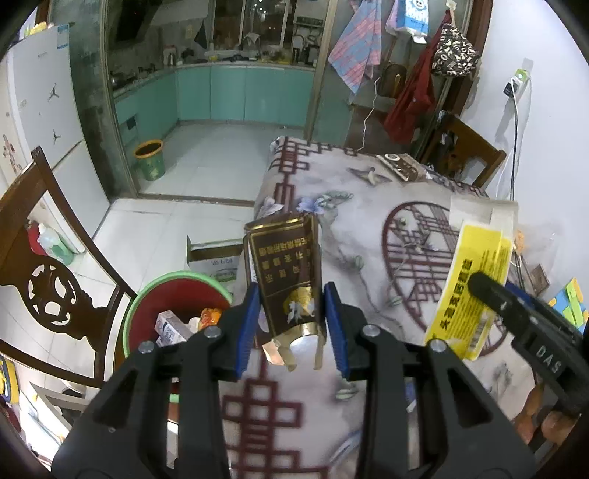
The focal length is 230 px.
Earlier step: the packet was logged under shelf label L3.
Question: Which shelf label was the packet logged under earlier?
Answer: Shelf label L3

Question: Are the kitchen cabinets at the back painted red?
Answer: No, they are a green-turquoise colour.

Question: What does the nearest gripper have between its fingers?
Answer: It is holding a dark brown and gold packet with gold lettering.

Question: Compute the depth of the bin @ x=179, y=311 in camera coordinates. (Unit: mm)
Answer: 444 millimetres

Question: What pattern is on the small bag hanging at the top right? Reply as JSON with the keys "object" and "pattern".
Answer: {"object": "small hanging bag", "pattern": "black and white mottled print"}

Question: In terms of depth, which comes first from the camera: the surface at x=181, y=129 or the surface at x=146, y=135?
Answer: The surface at x=146, y=135

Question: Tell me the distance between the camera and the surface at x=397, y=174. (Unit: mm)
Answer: 599 millimetres

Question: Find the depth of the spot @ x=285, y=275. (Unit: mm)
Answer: 121 millimetres

